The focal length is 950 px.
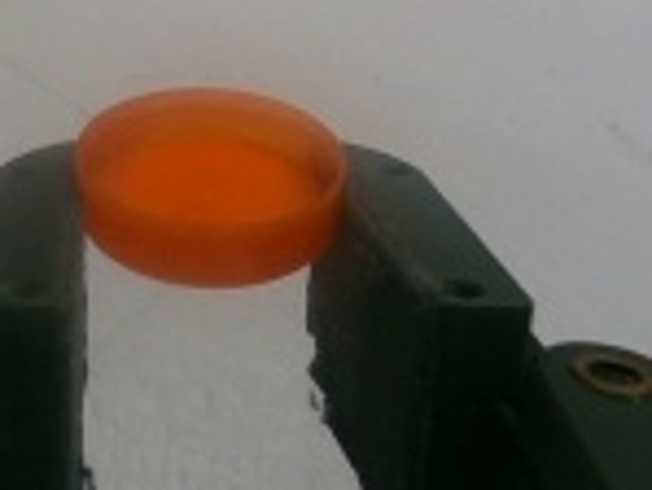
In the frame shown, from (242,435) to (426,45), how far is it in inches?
4.95

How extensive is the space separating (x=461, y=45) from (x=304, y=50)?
0.137 feet

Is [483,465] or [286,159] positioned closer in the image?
[483,465]

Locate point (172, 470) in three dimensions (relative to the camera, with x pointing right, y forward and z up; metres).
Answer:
(-0.026, 0.158, -0.037)

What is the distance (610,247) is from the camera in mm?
215

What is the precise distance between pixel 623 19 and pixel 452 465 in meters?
0.22

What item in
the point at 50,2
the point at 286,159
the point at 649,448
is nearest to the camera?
the point at 649,448

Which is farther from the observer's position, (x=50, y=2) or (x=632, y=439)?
(x=50, y=2)

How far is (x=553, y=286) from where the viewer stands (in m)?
0.20

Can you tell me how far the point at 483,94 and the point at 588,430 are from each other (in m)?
0.18

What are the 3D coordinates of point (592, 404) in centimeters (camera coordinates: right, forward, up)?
(1.8, 7.1, -1.1)

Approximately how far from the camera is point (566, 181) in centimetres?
22.6

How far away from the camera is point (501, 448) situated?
0.08m

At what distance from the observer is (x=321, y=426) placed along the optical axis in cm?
17.0

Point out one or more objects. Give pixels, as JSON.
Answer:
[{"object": "orange round lid", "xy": [207, 181]}]

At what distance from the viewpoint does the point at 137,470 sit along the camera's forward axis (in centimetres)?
15.7

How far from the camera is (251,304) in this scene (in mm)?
184

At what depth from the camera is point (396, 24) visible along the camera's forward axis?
0.26 m
